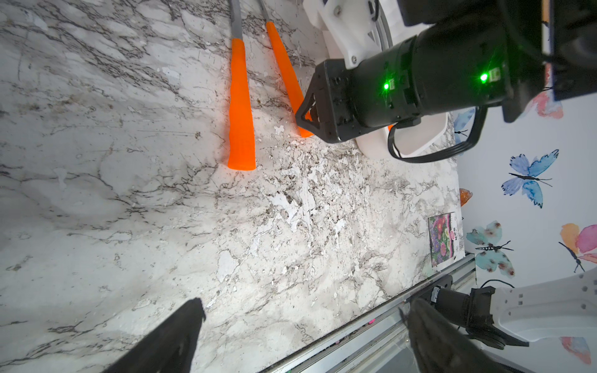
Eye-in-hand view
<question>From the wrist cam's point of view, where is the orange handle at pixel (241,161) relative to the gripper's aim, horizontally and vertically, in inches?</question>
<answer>Left by 2.5 inches, up by 0.5 inches.</answer>
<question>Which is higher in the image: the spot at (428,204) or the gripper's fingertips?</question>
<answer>The spot at (428,204).</answer>
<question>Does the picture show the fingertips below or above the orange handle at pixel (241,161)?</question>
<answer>Below.</answer>
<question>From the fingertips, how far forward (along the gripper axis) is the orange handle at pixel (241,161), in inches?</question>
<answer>6.1 inches.</answer>
